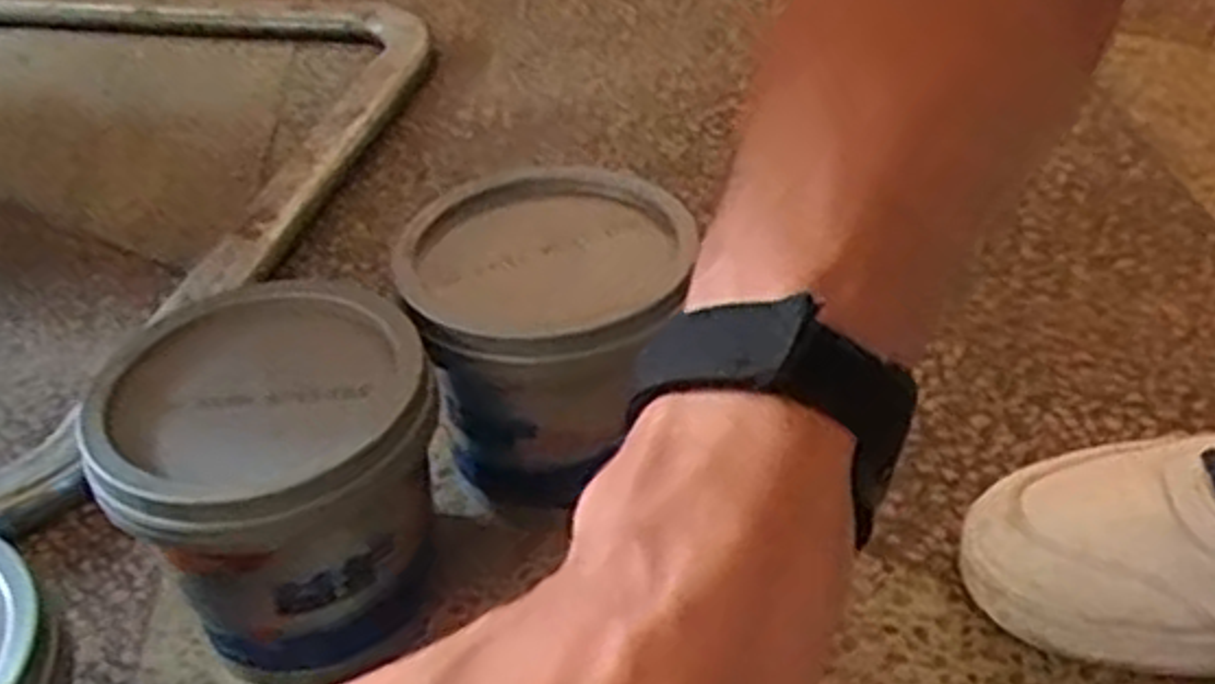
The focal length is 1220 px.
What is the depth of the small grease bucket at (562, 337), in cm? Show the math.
Endpoints: (544, 167), (544, 508)
Actual size ~ 14.7 cm
Apparent size = 508 - 167 = 341 px
Distance = focal length * actual size / apparent size = 1220 * 14.7 / 341 = 52.6 cm
